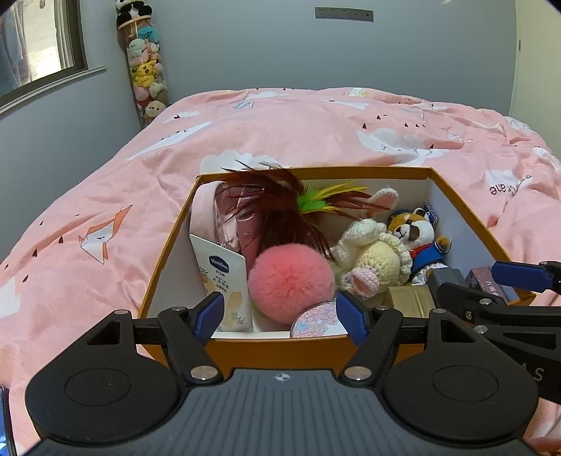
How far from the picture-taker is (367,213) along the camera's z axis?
29.4 centimetres

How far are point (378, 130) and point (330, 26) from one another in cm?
148.9

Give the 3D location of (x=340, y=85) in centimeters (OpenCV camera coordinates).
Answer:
(43.1, -110.0, 167.1)

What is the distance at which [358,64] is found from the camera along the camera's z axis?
1553 millimetres

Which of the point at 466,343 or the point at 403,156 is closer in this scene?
the point at 466,343

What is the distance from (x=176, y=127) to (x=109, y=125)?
3.599ft

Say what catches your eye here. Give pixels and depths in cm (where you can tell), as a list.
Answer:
- gold box [409, 300]: 21.8 cm
- pink duvet [281, 126]: 48.4 cm
- orange box [277, 351]
- window [32, 42]
- pink pompom [291, 281]: 23.5 cm
- Vaseline tube [226, 284]: 22.0 cm

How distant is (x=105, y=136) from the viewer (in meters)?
1.349

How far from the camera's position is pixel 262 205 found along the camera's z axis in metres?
0.272

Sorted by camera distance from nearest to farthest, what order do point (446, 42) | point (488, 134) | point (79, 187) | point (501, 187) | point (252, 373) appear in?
1. point (252, 373)
2. point (501, 187)
3. point (79, 187)
4. point (488, 134)
5. point (446, 42)

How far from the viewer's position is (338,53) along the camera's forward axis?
151.5 centimetres

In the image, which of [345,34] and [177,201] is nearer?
[177,201]

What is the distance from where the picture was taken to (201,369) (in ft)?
0.202

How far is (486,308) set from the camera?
9.6 cm

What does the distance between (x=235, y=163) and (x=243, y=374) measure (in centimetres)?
42.8

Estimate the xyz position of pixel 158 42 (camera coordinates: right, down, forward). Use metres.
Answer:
(-0.925, -1.443, 1.395)

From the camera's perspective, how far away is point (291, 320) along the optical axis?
23.7 cm

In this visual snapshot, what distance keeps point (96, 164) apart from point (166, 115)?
0.835 meters
